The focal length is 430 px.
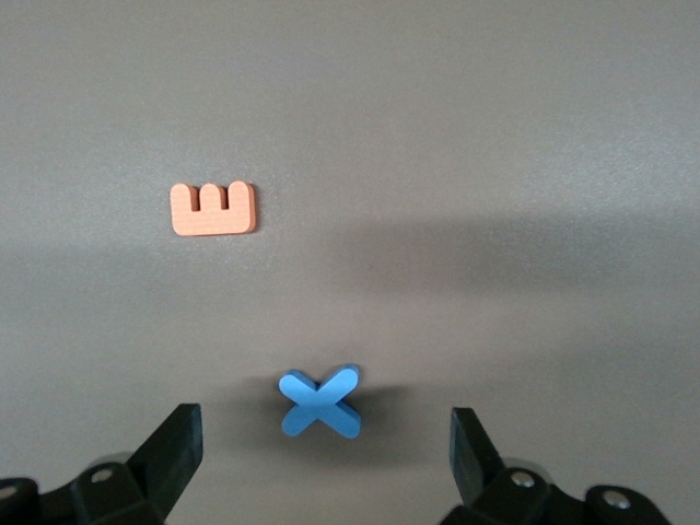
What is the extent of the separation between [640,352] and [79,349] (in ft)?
0.773

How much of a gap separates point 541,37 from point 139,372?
213 mm

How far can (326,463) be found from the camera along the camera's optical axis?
0.181 meters

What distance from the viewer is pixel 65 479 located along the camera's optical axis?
0.187 m

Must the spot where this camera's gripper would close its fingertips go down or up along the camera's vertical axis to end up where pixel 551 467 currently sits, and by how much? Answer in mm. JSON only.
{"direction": "down", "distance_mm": 22}

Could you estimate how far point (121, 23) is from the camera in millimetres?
168

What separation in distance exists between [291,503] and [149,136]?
0.167 meters

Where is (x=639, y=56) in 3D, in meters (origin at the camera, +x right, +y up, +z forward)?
(0.110, 0.081, 0.162)

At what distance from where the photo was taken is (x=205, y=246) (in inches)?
6.89

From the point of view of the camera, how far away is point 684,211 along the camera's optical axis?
166mm

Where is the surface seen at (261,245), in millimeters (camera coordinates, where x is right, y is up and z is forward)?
(-37, 9, 174)

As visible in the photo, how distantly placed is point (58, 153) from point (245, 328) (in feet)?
0.348

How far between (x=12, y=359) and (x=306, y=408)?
5.16 inches

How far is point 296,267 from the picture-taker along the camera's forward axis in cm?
17.4

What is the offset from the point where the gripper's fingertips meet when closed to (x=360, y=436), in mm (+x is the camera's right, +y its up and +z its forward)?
(13, -10, 15)

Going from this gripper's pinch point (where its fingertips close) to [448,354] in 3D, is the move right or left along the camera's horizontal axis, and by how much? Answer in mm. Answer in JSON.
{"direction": "right", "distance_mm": 50}

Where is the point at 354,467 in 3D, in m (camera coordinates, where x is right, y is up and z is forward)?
(0.001, -0.086, 0.181)

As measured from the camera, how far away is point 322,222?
0.172 meters

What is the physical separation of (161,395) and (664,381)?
0.211 meters

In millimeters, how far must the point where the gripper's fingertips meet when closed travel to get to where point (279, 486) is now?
44

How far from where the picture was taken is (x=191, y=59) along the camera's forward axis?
0.168 m

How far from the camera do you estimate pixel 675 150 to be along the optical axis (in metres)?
0.164
